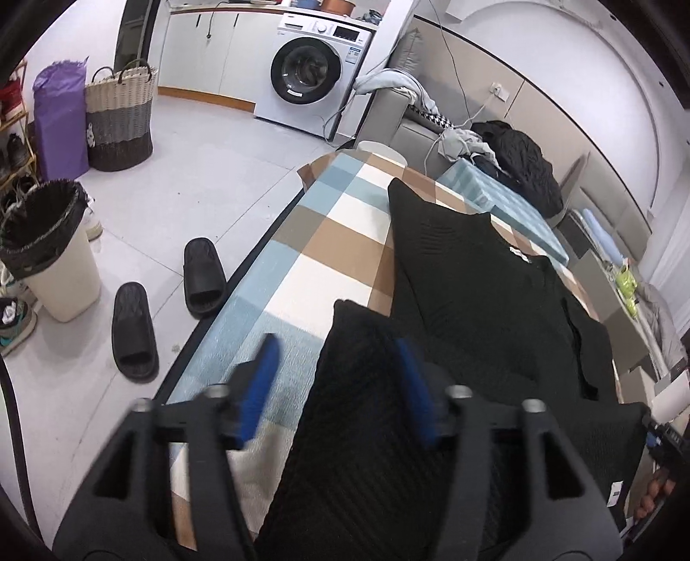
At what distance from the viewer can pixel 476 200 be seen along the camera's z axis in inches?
41.09

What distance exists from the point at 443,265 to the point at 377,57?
6.239 ft

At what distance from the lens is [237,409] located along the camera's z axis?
6.7cm

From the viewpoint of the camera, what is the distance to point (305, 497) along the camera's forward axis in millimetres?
89

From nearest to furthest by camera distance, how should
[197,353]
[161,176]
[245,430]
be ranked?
[245,430]
[197,353]
[161,176]

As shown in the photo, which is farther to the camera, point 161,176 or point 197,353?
point 161,176

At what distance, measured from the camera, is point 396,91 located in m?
1.31

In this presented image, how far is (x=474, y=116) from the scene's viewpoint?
194.5 centimetres

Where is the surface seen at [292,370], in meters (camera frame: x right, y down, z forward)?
(-0.030, 0.067, 0.173)

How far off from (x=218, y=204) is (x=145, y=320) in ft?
2.15

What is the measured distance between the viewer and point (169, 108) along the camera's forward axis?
5.762ft

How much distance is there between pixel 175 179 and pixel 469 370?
1.43m

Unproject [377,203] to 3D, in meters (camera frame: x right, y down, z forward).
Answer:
(0.059, -0.097, 0.362)

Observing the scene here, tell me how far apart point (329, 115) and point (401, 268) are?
1.96 meters

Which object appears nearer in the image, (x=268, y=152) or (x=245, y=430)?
(x=245, y=430)

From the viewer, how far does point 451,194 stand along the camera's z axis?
504 mm

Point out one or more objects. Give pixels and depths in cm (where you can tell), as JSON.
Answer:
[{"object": "black garment", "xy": [482, 294], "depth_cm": 28.4}, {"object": "lined bin", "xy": [47, 246]}, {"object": "checked desk", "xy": [327, 241], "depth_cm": 27.3}]

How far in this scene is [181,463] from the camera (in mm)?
102
